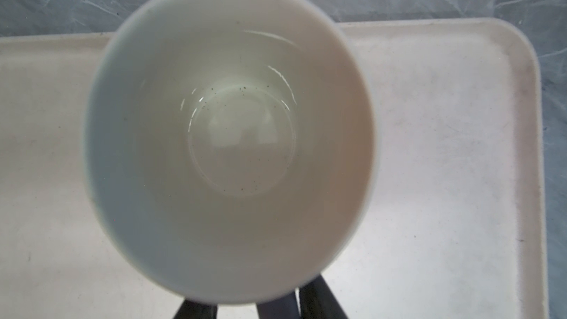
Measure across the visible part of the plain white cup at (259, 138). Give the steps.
Physical size ~ 8.3 cm
Endpoints: (84, 150), (376, 130)
Apparent size = sqrt((376 - 84)**2 + (150 - 130)**2) = 293 px
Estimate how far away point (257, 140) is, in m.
0.146
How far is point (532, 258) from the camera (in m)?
0.154
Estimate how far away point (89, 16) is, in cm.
15.3
